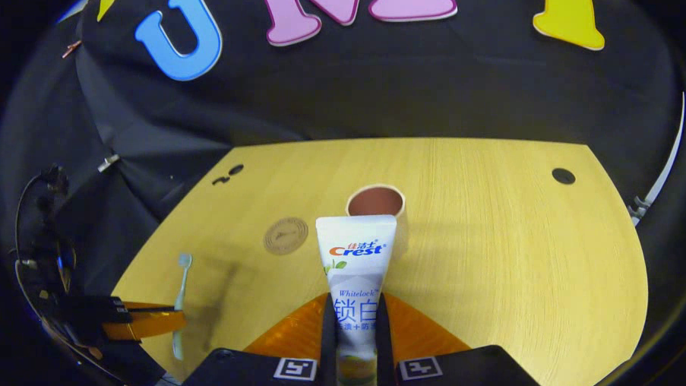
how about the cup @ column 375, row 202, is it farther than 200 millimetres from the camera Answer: yes
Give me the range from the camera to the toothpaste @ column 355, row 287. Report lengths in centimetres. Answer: 12.1
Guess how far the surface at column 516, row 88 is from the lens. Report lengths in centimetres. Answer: 35.1
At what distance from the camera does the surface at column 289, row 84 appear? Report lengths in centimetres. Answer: 50.6
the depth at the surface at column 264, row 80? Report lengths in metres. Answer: 0.503
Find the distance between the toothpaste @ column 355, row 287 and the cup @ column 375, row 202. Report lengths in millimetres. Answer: 241
